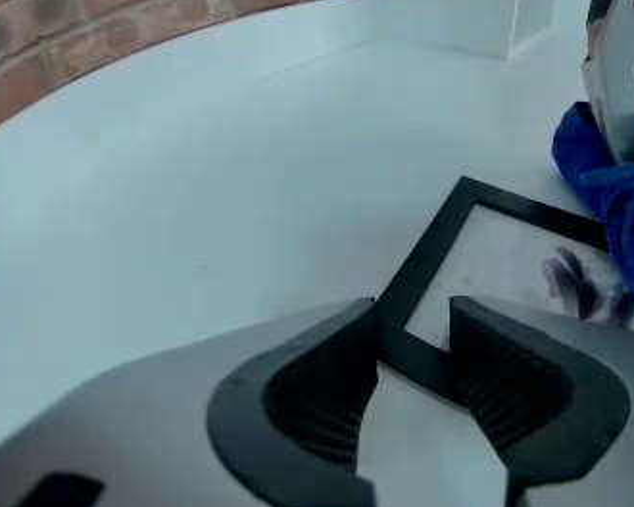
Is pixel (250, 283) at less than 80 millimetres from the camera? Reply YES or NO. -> NO.
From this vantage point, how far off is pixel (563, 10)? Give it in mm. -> 289 millimetres.
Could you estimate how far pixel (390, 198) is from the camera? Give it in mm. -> 169 millimetres.
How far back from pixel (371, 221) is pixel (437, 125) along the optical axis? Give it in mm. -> 41 millimetres.
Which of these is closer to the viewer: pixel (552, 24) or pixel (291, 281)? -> Pixel (291, 281).
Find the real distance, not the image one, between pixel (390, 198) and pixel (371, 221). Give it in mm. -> 21 millimetres.
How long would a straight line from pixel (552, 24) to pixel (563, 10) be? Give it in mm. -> 38 millimetres.
